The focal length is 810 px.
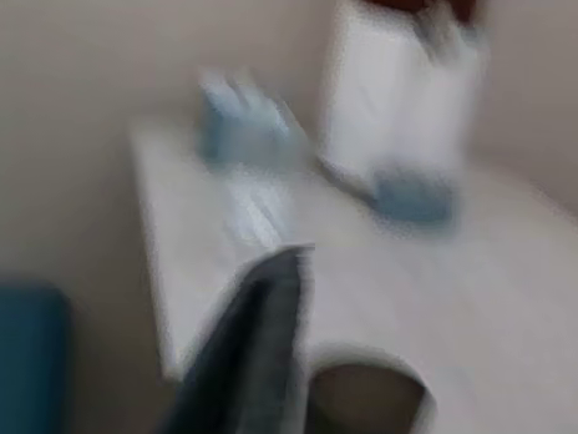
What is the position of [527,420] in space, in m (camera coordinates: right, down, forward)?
(0.201, 0.170, 0.646)

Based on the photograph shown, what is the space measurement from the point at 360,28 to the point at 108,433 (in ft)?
3.418

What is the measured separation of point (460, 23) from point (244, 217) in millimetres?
499

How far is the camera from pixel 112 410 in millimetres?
1752

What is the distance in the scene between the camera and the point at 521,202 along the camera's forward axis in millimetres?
1341

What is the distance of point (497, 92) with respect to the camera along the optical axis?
1605mm

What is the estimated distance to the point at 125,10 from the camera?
146.6 cm

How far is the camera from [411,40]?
118.0 centimetres

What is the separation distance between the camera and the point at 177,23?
1488 mm

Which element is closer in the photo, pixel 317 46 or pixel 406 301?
pixel 406 301

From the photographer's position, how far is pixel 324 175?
1310mm

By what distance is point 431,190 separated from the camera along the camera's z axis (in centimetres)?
116.6

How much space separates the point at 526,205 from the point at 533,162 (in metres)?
0.374

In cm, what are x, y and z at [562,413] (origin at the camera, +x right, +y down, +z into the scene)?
(23.8, 16.9, 66.5)

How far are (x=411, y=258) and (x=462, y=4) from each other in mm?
410

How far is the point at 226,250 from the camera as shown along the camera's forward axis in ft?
3.223

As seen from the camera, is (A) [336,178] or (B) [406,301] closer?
(B) [406,301]

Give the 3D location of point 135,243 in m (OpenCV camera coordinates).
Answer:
(-0.288, 0.054, 1.609)

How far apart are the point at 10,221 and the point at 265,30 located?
1.932 feet

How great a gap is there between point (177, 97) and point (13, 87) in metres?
0.274
